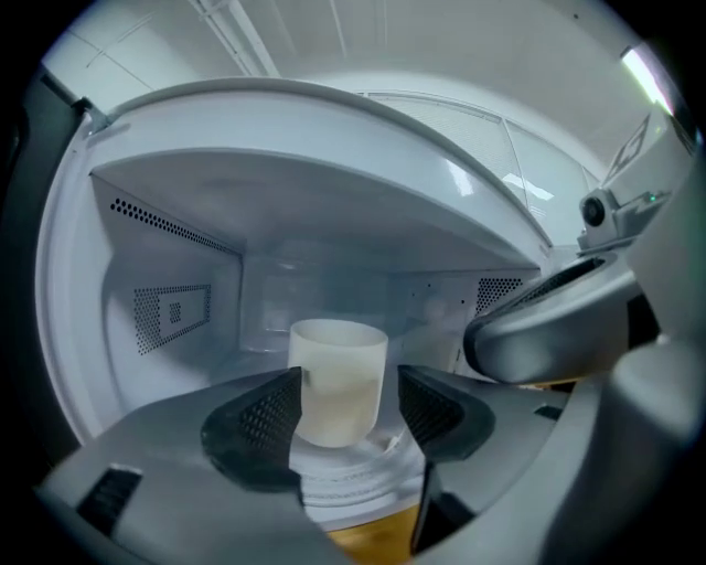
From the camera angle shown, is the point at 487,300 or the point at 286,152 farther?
the point at 487,300

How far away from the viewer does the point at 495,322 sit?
52mm

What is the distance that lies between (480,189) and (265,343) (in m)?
0.35

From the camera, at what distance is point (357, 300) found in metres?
0.32

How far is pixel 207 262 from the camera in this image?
0.18m

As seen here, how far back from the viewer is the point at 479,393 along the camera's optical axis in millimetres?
47

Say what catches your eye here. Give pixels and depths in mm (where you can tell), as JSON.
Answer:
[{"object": "glass turntable", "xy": [346, 486]}, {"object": "pale cup", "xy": [338, 380], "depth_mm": 95}]

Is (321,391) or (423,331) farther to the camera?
(423,331)

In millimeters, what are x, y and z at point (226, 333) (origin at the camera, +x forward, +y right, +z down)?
(235, -212, 84)

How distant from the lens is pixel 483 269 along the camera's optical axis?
148mm

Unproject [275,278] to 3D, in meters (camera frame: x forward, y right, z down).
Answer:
(0.284, -0.140, -0.009)

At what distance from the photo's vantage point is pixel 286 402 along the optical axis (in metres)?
0.07

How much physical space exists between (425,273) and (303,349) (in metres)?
0.20

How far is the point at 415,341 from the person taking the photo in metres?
0.24

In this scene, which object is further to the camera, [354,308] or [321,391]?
[354,308]

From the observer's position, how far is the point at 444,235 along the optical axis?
0.276ft

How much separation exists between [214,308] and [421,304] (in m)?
0.32
